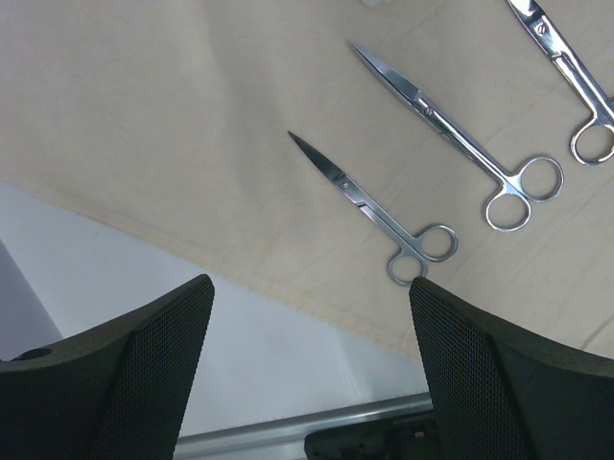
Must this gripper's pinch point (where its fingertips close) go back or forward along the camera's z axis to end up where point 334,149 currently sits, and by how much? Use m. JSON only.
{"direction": "forward", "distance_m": 0.082}

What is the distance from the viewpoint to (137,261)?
0.267 m

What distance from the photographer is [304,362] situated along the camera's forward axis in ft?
0.971

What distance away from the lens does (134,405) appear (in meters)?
0.085

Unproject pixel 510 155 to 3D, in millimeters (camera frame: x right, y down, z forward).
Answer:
(122, -48, 229)

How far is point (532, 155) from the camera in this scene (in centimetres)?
22.8

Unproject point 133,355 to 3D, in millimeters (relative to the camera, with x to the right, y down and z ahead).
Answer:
(-40, 28, 84)

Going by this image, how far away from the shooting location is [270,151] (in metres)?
0.233

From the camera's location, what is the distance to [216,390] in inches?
12.22

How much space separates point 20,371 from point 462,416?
0.096 metres

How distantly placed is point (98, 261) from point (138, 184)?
0.232 ft

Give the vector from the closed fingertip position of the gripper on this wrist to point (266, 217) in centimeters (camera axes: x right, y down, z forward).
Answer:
(-3.0, -3.1, 10.0)

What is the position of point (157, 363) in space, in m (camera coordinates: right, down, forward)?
(-0.040, 0.034, 0.097)

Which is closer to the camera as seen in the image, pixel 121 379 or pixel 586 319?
pixel 121 379

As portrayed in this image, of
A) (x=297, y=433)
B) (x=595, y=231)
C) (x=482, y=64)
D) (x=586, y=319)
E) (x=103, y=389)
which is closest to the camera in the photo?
(x=103, y=389)

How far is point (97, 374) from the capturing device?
7.0cm

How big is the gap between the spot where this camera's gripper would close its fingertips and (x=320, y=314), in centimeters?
13.4

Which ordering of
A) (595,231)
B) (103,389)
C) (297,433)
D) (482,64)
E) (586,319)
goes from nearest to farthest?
(103,389), (482,64), (595,231), (586,319), (297,433)

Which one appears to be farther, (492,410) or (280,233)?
(280,233)

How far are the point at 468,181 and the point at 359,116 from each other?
0.265ft

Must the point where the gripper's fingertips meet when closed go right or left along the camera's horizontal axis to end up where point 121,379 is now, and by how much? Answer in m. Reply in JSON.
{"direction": "left", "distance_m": 0.040}

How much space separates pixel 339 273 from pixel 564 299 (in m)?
0.162

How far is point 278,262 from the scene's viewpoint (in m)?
0.261

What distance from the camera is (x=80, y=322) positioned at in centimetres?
29.0

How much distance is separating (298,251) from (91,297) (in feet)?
0.536

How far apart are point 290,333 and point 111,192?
6.30 inches

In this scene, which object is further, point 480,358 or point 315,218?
point 315,218
